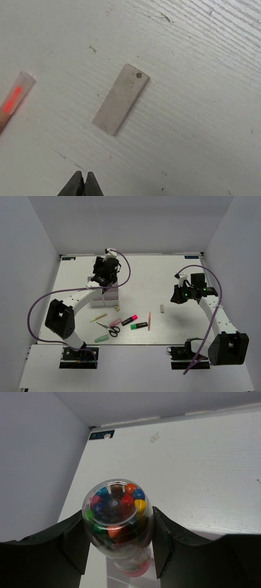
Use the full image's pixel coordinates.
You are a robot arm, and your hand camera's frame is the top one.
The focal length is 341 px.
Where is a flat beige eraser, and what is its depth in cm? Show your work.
Pixel: (121, 98)
Endpoints: (102, 129), (138, 69)
Size in the image = √((138 - 102)² + (129 - 69)²) = 70 px
Real size ≈ 5.4 cm
Distance from the camera = focal length × real size / size in the image = 341 × 5.4 / 70 = 26.3 cm
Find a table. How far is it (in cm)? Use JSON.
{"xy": [81, 136], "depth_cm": 28.9}
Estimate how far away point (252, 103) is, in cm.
24.3
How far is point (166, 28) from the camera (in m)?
0.25
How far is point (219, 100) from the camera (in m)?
0.25
